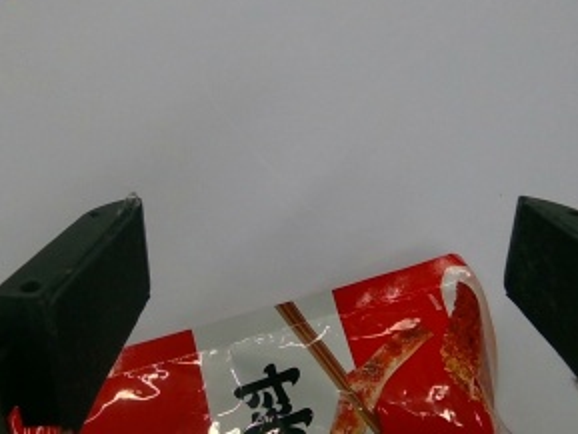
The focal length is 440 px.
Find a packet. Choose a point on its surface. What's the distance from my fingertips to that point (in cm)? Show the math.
Where the fingertips would meet: at (317, 222), depth ≈ 11.4 cm
Packet: at (363, 359), depth ≈ 15.6 cm
Ahead = object depth - fingertip depth = 15.6 - 11.4 = 4.2 cm
Right of the fingertips ≈ 2.0 cm
Down from the fingertips ≈ 5.2 cm
Straight-line distance = sqrt(ahead^2 + right^2 + down^2) = sqrt(4.2^2 + 2.0^2 + 5.2^2) = 7.0 cm
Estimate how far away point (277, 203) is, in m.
0.21
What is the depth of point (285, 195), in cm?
21.2
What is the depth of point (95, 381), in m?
0.08
